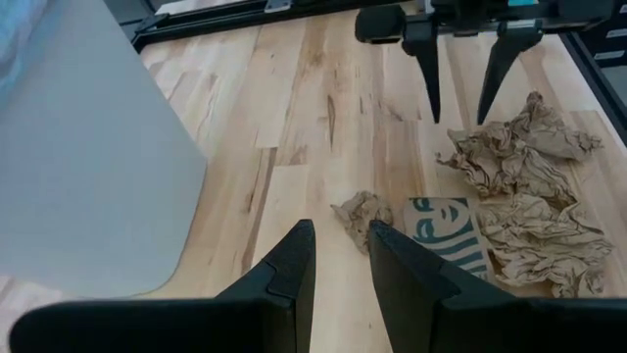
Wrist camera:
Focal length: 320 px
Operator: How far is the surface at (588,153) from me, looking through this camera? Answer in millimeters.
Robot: The depth is 307 millimeters.
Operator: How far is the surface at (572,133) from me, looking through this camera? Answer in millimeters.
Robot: The depth is 302 millimeters.
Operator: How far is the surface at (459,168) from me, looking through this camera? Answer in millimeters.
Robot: The depth is 303 millimeters.
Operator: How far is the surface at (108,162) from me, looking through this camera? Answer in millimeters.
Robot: The depth is 253 millimeters.
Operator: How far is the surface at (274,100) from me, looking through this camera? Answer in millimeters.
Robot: The depth is 465 millimeters.
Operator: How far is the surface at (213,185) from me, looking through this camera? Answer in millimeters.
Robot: The depth is 391 millimeters.
